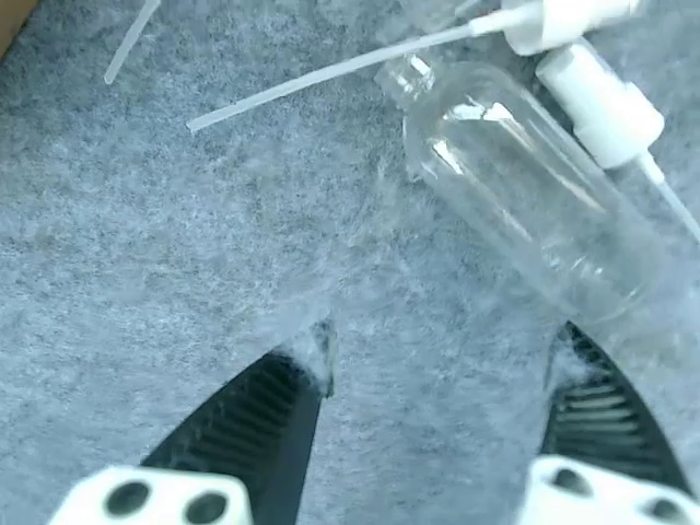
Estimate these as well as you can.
How far does the surface at 569,195 sit from the surface at 63,23? Roughly is fine. Tell me briefly.
roughly 19 cm

Please report the distance between the lens and the surface at 63,23. Roughly is fine. Tell me briefly.
I'd say 17 cm.

Estimate how far the surface at 197,242 lies from the surface at 97,190 in the physical scene. Roughly is fine. Tell me briefly.
Somewhere around 4 cm.

Quick one: depth of the surface at 197,242? Roughly is fine. Tell me briefly.
It's about 20 cm away.

What's the distance to the surface at 609,470 from the camera position? Roughly is fine. Tell me briefly.
Looks like 8 cm.

